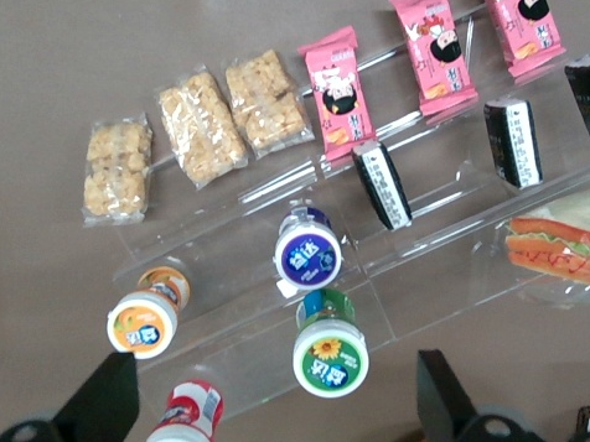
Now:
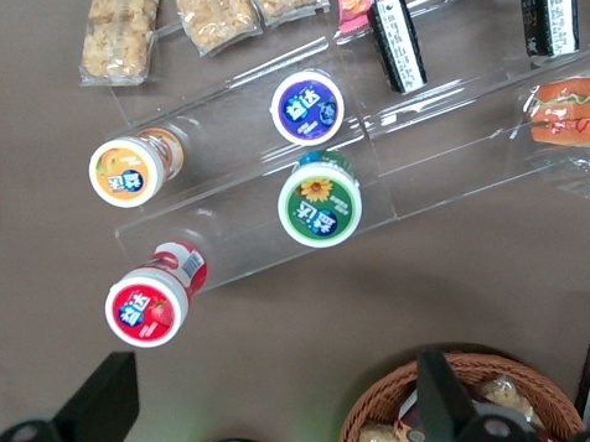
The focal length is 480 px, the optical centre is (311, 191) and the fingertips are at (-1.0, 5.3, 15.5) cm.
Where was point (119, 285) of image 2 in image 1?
out of view
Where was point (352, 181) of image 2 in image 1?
[358, 336]
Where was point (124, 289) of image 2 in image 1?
out of view
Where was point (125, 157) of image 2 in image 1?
[142, 314]
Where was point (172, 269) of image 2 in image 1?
[196, 420]
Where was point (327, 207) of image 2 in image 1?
[338, 363]
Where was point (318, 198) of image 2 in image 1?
[329, 356]
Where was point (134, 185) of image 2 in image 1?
[151, 338]
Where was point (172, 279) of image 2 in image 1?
[198, 433]
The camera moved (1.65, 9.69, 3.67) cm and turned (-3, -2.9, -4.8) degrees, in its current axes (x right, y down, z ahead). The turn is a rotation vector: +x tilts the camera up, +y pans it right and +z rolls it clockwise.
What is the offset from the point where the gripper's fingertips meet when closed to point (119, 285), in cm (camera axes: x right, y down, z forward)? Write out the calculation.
Match in image 1: out of view, so can't triangulate
Depth by eye ≈ 33.0 cm
Right of the camera = (x - centre x) × depth / focal length = (119 - 311) × 33.0 / 480 = -13.2 cm
Down from the camera = (y - centre y) × depth / focal length = (285 - 191) × 33.0 / 480 = 6.5 cm
From the fingertips = (right, down, depth) - fingertips = (-13.2, 6.5, 33.0) - (-1.0, 5.3, 15.5) = (-12.2, 1.2, 17.5) cm
Would closing now pinch that exact spot? no
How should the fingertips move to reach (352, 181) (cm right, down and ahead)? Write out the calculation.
Match in image 1: (358, 336)
Lens distortion: small
Corrected for the turn = (358, 336) rotated by (3, 2.9, 4.8) degrees = (371, 314)
Parallax in y = 314 - 181 = 133 px
Pixels from centre = 314 - 191 = 123 px
Depth = (focal length × move down - pixels from centre × move ahead) / parallax = (480 × 9.69 - 123 × 3.67) / 133 = (4651.2 - 451.41) / 133 = 4199.79 / 133 = 31.6 cm
Right of the camera = (x - centre x) × depth / focal length = (352 - 311) × 31.6 / 480 = 2.7 cm
Down from the camera = (y - centre y) × depth / focal length = (181 - 191) × 31.6 / 480 = -0.7 cm
From the fingertips = (right, down, depth) - fingertips = (2.7, -0.7, 31.6) - (-1.0, 5.3, 15.5) = (3.7, -6.0, 16.1) cm
Would closing now pinch that exact spot? no
